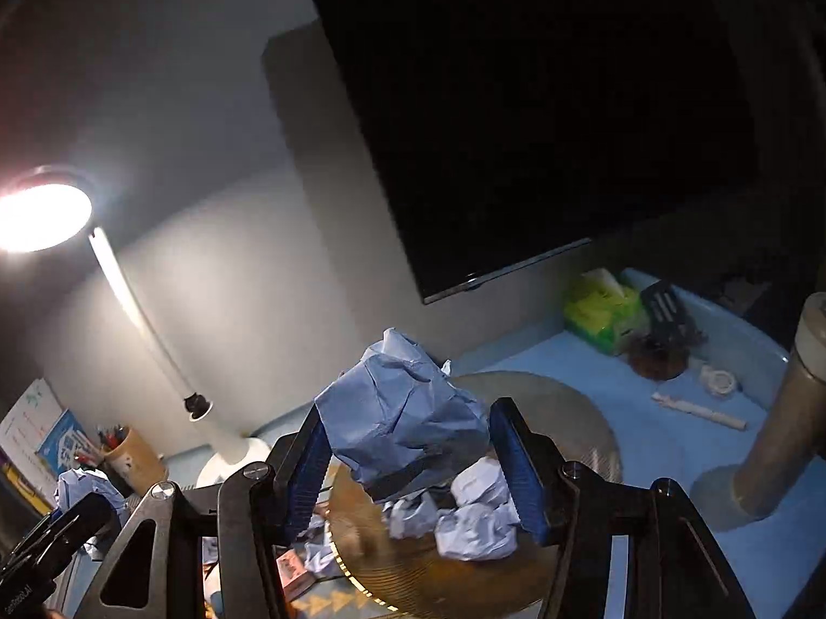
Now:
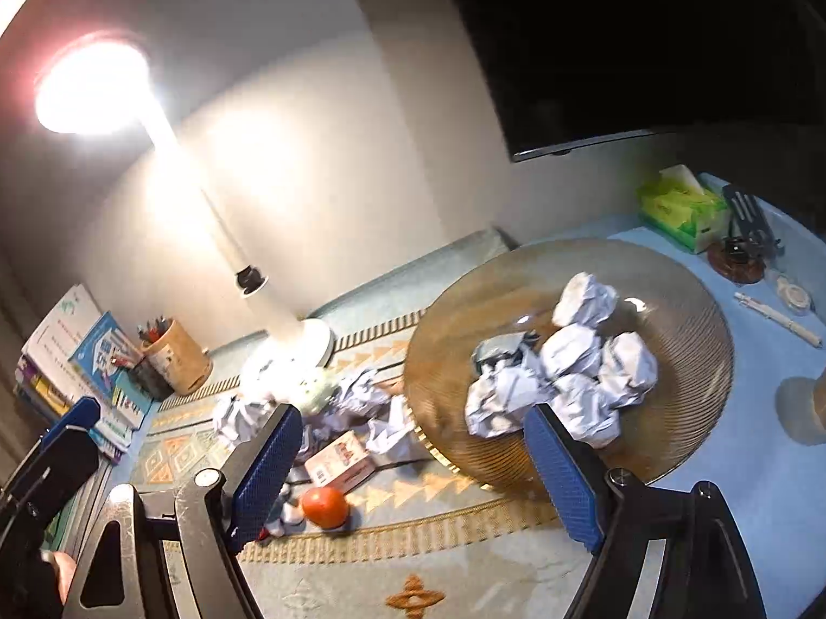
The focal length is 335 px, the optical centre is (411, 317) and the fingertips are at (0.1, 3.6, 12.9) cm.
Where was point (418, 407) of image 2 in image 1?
[343, 536]
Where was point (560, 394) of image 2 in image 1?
[458, 523]
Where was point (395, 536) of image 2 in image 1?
out of view
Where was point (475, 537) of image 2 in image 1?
out of view
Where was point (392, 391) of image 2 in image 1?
[325, 516]
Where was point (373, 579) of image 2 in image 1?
out of view
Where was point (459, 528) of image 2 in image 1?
out of view
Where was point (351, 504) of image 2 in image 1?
[298, 609]
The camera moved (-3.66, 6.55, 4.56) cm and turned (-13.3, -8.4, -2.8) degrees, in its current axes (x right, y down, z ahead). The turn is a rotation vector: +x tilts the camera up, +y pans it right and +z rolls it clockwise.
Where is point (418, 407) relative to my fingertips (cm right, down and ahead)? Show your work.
In image 1: (343, 536)
Lens distortion: too large to triangulate
Estimated depth: about 24.6 cm
Right of the camera: about 0.6 cm
Down from the camera: about 6.8 cm
From the fingertips = (right, down, depth) - fingertips = (0.6, 6.8, 24.6) - (0.1, 3.6, 12.9) = (0.5, 3.2, 11.7) cm
Would the fingertips close on that exact spot? no
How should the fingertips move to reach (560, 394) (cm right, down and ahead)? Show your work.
In image 1: (458, 523)
Lens distortion: too large to triangulate
Estimated depth: about 22.4 cm
Right of the camera: about 11.0 cm
Down from the camera: about 5.6 cm
From the fingertips = (right, down, depth) - fingertips = (11.0, 5.6, 22.4) - (0.1, 3.6, 12.9) = (10.9, 2.0, 9.5) cm
Would the fingertips close on that exact spot? no
